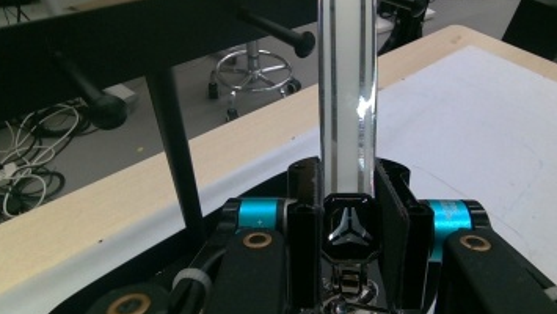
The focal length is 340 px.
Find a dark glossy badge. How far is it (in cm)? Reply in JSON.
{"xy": [349, 225], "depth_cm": 8.9}
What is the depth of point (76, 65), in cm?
10.1
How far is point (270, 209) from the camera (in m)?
0.082
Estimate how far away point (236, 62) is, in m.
1.605
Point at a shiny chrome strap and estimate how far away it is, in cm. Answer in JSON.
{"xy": [347, 77], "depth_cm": 9.2}
